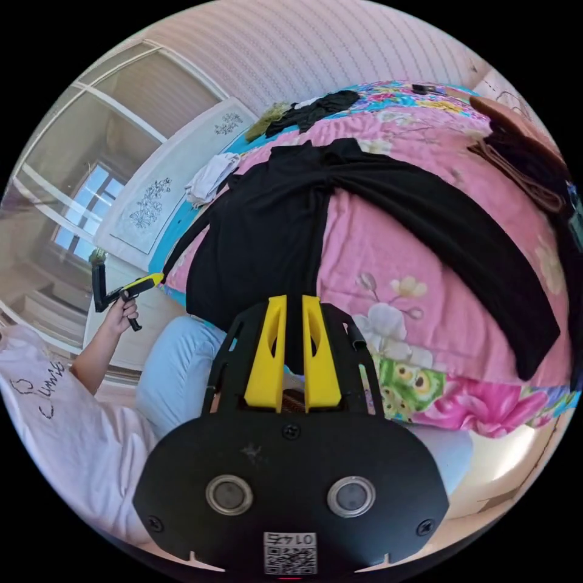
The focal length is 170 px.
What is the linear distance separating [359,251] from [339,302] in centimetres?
7.8

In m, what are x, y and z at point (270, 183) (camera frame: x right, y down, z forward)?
(-0.065, -0.328, 0.424)

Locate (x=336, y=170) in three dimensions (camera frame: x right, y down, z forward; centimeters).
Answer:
(9.3, -27.2, 30.2)

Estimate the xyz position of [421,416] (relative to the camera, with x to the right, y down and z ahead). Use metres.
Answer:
(0.149, 0.138, 0.134)

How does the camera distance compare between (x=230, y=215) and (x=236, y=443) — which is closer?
(x=236, y=443)

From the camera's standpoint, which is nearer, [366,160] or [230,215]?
[366,160]

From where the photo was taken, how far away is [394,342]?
17.0 centimetres

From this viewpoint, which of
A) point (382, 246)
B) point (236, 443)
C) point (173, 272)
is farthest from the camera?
point (173, 272)

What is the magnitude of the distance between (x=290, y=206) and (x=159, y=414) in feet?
1.75

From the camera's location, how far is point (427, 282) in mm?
160

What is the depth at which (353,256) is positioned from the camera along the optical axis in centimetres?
22.2

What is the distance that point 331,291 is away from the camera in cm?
21.9

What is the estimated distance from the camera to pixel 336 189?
0.952ft

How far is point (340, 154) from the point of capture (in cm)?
29.8

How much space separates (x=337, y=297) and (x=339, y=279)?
25mm

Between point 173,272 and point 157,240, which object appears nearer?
point 173,272

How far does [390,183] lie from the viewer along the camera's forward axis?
221mm

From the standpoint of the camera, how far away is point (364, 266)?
0.21m

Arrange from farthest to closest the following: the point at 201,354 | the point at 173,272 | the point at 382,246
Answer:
1. the point at 173,272
2. the point at 201,354
3. the point at 382,246

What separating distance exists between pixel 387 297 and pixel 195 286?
463 mm

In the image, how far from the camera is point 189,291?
1.525 feet

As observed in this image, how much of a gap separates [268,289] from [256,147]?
0.94m
